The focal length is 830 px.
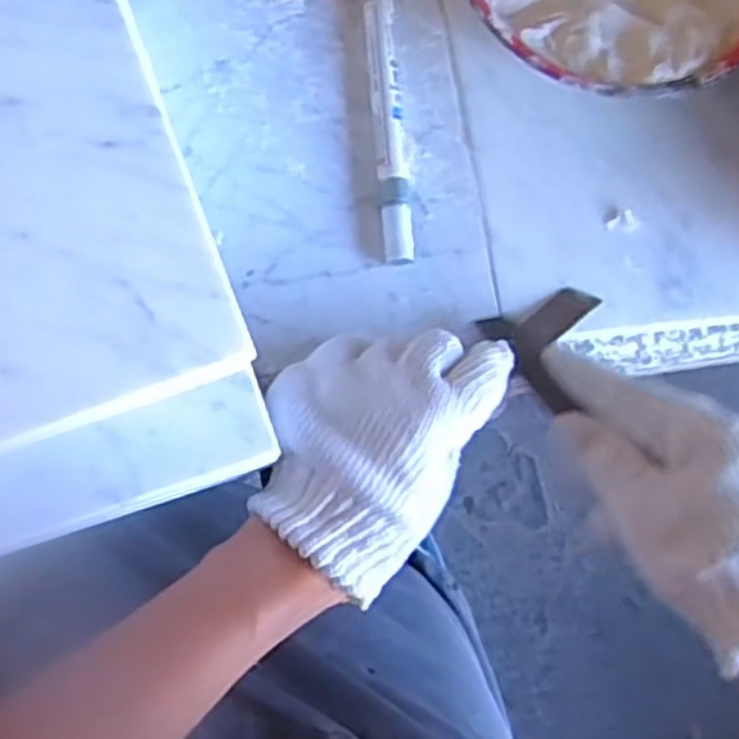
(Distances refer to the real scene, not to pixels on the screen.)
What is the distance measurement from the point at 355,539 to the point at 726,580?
0.141m

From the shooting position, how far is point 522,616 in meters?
1.233

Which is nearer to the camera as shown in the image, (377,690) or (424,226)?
(424,226)

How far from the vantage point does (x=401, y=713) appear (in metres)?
0.483

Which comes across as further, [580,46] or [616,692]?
[616,692]

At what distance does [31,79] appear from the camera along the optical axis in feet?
0.958

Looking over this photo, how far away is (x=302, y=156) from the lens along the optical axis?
1.425 ft

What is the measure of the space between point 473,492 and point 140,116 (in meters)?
1.019

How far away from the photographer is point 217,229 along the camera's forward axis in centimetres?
41.5

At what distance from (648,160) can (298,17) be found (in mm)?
203

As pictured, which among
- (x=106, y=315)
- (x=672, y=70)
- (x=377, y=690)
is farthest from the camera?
(x=377, y=690)

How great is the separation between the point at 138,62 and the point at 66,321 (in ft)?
0.342

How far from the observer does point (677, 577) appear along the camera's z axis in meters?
0.357

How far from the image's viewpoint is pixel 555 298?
445 millimetres

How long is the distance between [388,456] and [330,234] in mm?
137

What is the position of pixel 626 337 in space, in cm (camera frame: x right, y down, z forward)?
(12.9, -1.7, 45.9)

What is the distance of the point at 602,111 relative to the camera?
1.560ft

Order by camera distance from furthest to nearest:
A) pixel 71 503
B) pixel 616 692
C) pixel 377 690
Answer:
pixel 616 692 → pixel 377 690 → pixel 71 503

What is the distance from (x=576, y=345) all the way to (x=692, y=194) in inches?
4.00

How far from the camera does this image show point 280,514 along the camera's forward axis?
0.356 meters

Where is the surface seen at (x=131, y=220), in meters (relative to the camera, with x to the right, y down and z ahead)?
(-0.086, -0.054, 0.289)

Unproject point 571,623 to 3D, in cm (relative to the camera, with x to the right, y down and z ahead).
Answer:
(26.6, 34.7, 120.5)

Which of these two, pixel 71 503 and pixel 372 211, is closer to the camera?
pixel 71 503
